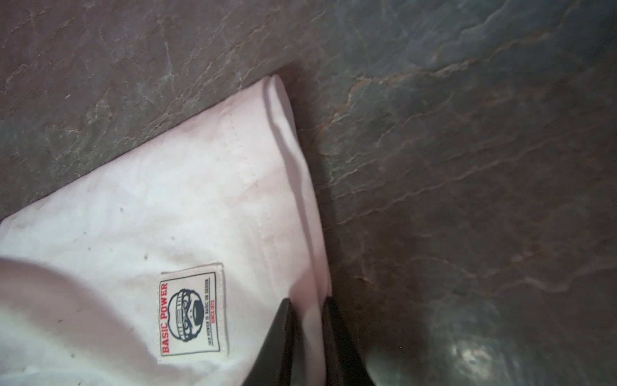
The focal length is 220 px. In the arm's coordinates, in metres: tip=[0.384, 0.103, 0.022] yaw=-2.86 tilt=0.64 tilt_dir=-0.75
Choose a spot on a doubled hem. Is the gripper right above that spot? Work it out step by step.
Doubled hem: pixel (290, 160)
Where the gripper would land: (302, 312)
Offset right in the image ≈ -0.004 m
Offset up in the image ≈ 0.062 m
Image right, in the arm's axes = (cos(yaw), sin(yaw)) = (cos(-2.86), sin(-2.86)) = (-0.961, -0.278)
Image up, in the arm's axes = (-sin(yaw), cos(yaw)) = (0.278, -0.961)
Move = offset right × image right + offset up × image up = -0.004 × (-0.961, -0.278) + 0.062 × (0.278, -0.961) = (0.021, -0.058) m
Target = tip + move = (0.384, 0.103) + (0.021, -0.058) = (0.405, 0.045) m
Length of the move = √(0.021² + (-0.058)²) = 0.062 m
Lined up (within 0.02 m)? 0.062 ≥ 0.02, so no
